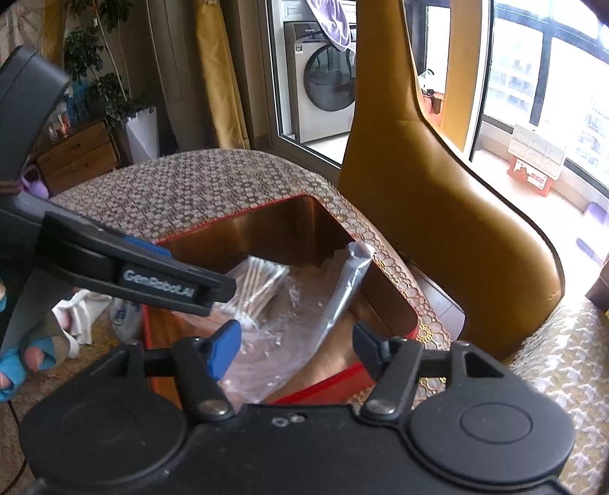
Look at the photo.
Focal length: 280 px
Q1. How far is the white cloth located at (81,307) located from the spot at (286,213)? In millimetres, please.
A1. Approx. 266 millimetres.

Q2. Is the camera more than 500 millimetres away from the white cloth located at (81,307)?
A2. No.

Q3. How far is the spot at (381,86) from the spot at (308,26)? In millimetres, please.
A3. Approx. 1200 millimetres.

Q4. From the viewpoint of this shot, is the spot at (437,37) under 900 millimetres away?
A4. No.

